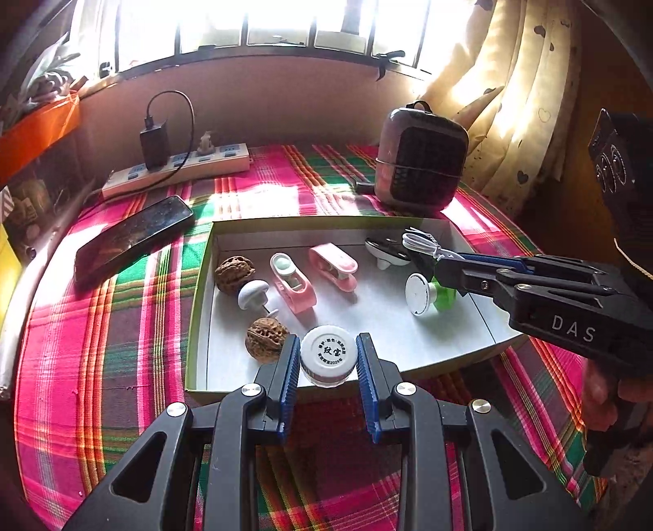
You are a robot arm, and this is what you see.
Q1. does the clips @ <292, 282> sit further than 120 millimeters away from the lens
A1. yep

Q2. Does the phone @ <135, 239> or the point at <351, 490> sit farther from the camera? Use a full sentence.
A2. Of the phone @ <135, 239> and the point at <351, 490>, the one sitting further away is the phone @ <135, 239>.

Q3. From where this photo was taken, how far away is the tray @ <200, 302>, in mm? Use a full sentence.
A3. The distance from the camera to the tray @ <200, 302> is 153 millimeters.

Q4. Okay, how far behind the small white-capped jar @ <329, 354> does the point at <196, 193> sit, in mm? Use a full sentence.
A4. The range offset of the point at <196, 193> beyond the small white-capped jar @ <329, 354> is 188 millimeters.

